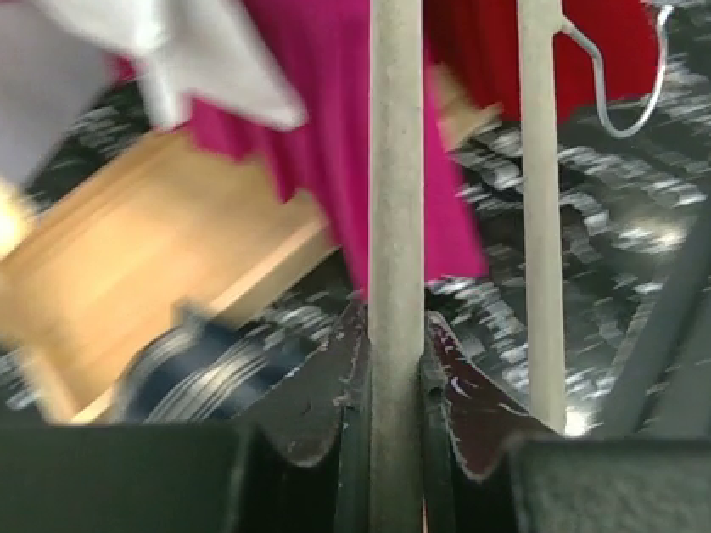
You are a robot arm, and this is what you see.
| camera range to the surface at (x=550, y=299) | 0.173 meters |
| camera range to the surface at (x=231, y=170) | 0.766 meters |
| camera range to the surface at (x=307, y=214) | 0.724 meters |
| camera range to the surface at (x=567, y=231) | 0.651 meters |
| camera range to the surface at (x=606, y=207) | 0.650 meters |
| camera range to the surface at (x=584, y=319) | 0.617 meters |
